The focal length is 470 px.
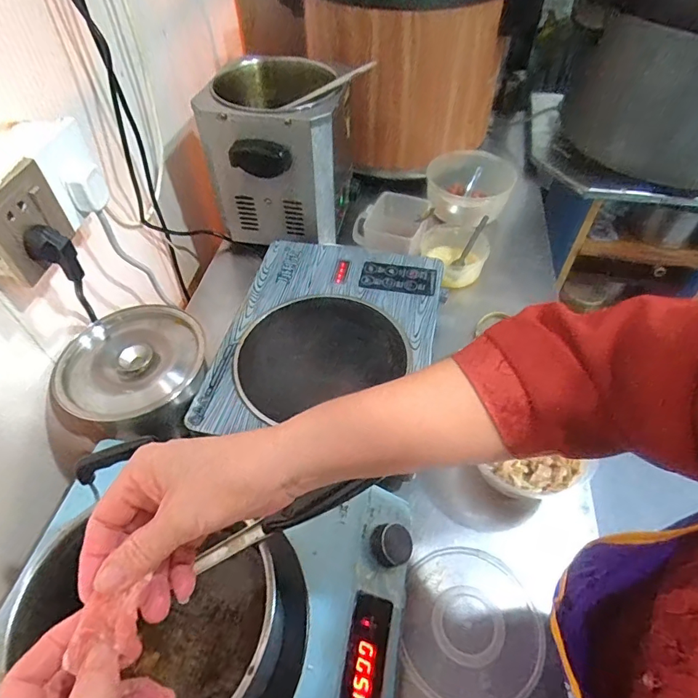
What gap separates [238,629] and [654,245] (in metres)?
1.16

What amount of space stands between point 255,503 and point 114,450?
0.609 feet

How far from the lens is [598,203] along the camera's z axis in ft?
3.17

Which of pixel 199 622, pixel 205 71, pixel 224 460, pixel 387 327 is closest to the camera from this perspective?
pixel 224 460

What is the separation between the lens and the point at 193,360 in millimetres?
614

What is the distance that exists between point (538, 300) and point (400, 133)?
0.47m

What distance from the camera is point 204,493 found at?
0.24m

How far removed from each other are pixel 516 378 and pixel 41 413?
21.53 inches

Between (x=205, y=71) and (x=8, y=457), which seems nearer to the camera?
(x=8, y=457)

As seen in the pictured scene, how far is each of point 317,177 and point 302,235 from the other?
0.370 feet

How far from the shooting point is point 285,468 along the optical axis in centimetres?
25.5

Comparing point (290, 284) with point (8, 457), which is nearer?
point (8, 457)

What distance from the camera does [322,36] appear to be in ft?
2.96

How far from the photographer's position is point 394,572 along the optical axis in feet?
1.52

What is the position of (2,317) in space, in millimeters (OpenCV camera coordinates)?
(-369, -34, 498)

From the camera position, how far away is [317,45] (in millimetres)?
944

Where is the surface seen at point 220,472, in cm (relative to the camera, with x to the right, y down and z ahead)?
(-6.8, 6.5, 24.7)

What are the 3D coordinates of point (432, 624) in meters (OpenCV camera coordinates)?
(0.084, 0.277, 0.470)

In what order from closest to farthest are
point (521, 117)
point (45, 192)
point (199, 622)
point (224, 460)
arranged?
1. point (224, 460)
2. point (199, 622)
3. point (45, 192)
4. point (521, 117)

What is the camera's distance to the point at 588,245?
107.6cm

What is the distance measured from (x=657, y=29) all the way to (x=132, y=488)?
1.24m

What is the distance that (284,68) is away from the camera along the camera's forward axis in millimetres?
797

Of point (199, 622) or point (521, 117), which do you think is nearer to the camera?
point (199, 622)
